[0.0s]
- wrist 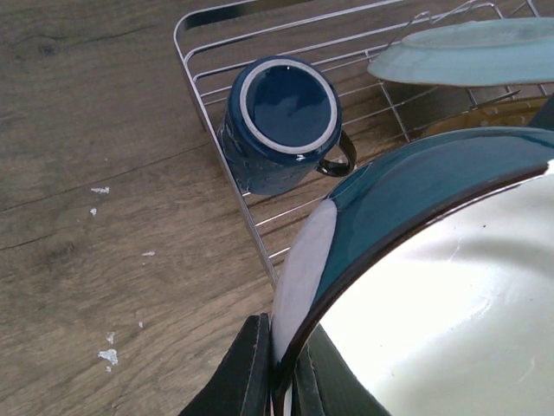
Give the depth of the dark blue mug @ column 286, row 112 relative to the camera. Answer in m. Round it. Roughly 0.23 metres.
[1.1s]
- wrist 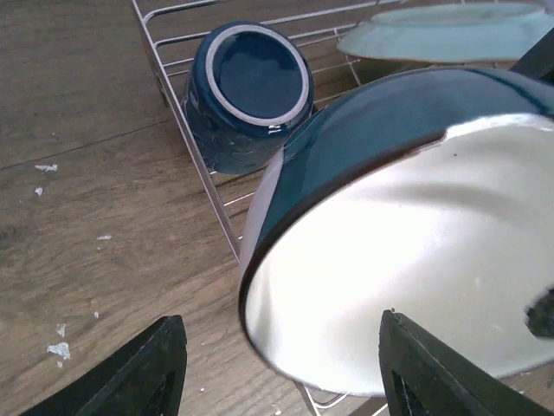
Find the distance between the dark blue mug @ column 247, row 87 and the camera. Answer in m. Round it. Roughly 0.22 metres.
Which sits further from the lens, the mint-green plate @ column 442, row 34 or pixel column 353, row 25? Pixel column 353, row 25.
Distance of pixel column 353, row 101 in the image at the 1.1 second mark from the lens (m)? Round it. Roughly 0.08 metres.
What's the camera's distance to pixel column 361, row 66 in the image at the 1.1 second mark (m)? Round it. Roughly 0.40 metres.
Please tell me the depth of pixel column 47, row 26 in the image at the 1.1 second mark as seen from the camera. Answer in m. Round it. Roughly 0.29 metres.
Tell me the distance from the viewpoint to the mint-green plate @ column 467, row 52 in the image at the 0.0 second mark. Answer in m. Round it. Roughly 0.26 metres.
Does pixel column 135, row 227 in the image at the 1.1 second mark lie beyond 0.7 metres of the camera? Nope.
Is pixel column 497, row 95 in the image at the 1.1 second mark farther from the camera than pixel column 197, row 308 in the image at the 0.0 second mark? Nope.
